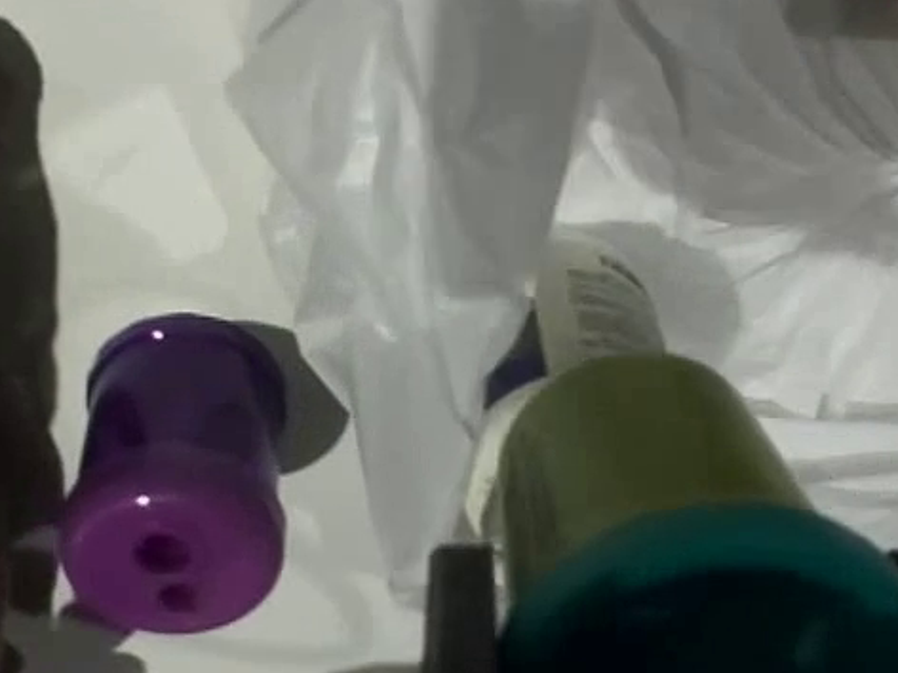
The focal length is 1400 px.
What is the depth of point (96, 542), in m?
0.275
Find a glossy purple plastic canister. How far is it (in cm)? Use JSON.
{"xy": [174, 480], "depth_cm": 27.2}
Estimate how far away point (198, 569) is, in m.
0.281
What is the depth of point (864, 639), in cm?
15.7
